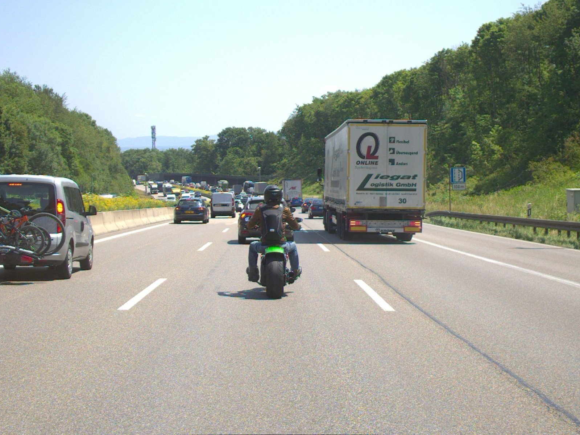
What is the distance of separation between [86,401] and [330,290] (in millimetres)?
10671

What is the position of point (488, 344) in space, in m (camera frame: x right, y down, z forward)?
(2.04, 1.30, 12.80)

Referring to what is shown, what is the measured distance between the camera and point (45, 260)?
67.8ft

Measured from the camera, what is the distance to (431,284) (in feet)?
70.4

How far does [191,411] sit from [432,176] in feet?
103

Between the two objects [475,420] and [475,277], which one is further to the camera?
[475,277]

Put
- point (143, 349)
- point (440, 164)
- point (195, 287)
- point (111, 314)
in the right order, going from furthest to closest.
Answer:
point (440, 164) > point (195, 287) > point (111, 314) > point (143, 349)

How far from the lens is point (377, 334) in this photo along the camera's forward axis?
1387 centimetres

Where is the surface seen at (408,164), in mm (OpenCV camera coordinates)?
(3758, -1670, 39386)

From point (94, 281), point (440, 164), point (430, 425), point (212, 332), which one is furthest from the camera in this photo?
point (440, 164)

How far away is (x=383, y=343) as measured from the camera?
1274 centimetres

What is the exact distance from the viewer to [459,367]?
10977 mm

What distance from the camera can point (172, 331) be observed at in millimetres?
13750

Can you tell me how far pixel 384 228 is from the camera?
39647 mm

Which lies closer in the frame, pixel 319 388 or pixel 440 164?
pixel 319 388

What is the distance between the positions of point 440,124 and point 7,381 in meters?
30.3

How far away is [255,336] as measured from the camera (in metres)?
13.3

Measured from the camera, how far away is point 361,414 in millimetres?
8676

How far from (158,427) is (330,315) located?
309 inches

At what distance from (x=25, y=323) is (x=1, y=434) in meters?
6.87

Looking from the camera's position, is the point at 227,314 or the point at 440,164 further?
the point at 440,164

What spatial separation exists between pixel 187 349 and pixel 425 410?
3.78 m

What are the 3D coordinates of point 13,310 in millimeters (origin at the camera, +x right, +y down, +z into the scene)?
(-3584, 1197, 16074)
